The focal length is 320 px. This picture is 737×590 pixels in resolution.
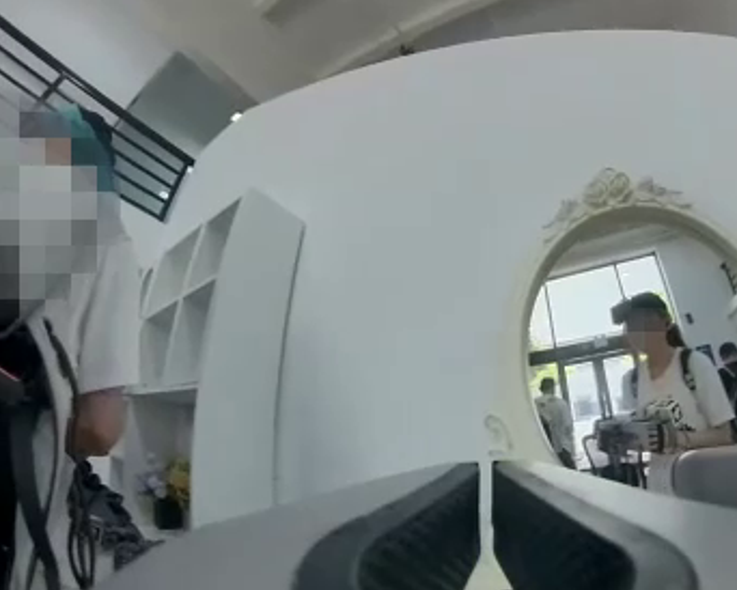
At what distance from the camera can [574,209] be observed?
530mm

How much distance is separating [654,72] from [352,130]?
992 millimetres

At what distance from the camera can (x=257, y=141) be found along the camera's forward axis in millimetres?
1639

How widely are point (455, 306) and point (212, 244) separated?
788mm

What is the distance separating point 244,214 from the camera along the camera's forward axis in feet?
3.17

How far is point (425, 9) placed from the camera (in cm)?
318.8

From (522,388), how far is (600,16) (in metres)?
4.44

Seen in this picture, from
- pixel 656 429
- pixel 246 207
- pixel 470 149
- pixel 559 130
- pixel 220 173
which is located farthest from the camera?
pixel 220 173

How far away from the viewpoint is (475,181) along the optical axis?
0.73 m

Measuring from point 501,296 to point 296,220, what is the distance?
760 millimetres

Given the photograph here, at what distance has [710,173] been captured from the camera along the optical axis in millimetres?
383

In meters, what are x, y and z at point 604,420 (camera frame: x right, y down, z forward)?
(0.387, 0.225, 0.429)

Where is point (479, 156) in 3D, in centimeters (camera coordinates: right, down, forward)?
(26.4, -35.9, 74.9)

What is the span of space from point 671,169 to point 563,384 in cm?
50.7

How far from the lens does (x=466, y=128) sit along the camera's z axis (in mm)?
809

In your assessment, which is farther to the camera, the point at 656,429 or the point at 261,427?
the point at 261,427

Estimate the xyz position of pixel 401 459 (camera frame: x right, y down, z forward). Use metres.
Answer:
(0.054, 0.342, 0.636)

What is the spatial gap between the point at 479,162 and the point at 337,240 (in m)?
0.46

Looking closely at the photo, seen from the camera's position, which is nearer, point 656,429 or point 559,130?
point 656,429

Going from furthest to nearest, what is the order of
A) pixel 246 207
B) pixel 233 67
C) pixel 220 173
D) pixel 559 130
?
pixel 233 67
pixel 220 173
pixel 246 207
pixel 559 130

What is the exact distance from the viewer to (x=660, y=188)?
43.8 centimetres

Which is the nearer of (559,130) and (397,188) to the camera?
(559,130)

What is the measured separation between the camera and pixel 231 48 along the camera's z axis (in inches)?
120.85
